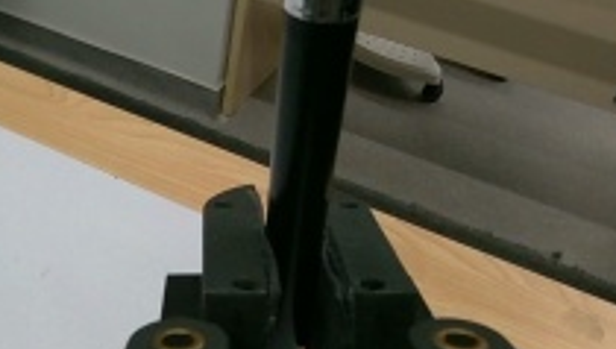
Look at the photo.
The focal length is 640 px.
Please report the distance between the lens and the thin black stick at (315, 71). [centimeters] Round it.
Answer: 7 centimeters
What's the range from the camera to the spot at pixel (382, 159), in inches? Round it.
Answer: 64 inches
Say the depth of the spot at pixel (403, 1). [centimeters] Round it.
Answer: 134 centimeters
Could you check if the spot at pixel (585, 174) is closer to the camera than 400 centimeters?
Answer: Yes
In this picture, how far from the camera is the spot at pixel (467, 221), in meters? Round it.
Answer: 1.50 meters
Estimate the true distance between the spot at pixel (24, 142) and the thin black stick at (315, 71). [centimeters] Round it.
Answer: 37 centimeters
